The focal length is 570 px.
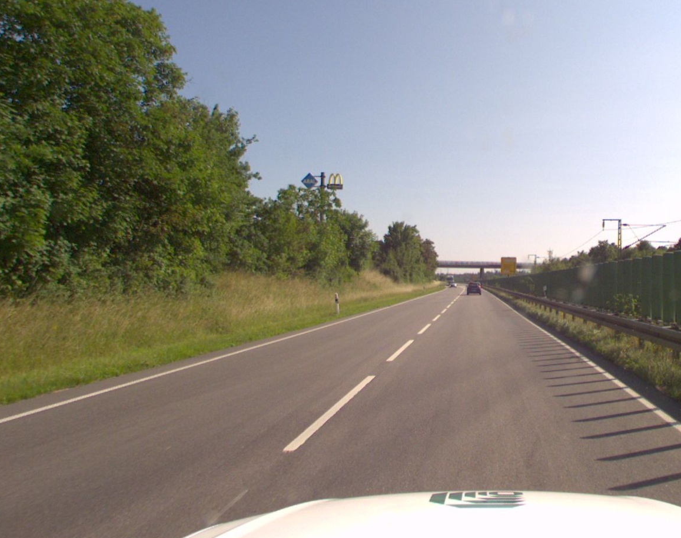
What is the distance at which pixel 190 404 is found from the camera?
825cm

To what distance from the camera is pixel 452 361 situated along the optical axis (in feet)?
35.7

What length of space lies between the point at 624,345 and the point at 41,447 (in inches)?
401

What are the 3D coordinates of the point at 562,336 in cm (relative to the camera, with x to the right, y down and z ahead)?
(609, 185, 1468)

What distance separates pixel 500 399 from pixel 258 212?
25.0m

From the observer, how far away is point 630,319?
37.3 ft

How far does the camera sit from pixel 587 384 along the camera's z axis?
7697 mm

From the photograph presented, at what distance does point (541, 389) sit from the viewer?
25.1 ft

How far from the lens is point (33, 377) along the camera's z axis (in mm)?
10926

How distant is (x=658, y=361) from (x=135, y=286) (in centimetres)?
1516

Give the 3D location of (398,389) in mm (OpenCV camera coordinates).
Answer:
(909, 1734, 8290)

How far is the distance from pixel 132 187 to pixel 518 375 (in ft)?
48.9

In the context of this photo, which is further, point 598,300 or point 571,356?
point 598,300

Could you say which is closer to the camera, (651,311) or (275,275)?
(651,311)

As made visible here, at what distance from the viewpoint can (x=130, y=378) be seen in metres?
11.0

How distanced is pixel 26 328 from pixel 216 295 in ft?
32.4

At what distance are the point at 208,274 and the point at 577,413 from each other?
20.1 metres

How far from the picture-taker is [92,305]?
17100mm

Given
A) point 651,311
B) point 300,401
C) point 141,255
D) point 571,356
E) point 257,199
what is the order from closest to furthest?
1. point 300,401
2. point 651,311
3. point 571,356
4. point 141,255
5. point 257,199

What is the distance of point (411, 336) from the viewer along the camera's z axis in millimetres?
16585

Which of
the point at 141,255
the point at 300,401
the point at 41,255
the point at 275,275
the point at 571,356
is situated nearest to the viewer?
the point at 300,401

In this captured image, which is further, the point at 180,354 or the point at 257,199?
the point at 257,199

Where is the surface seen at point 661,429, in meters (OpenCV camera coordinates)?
(3.25, 1.62, 5.20)
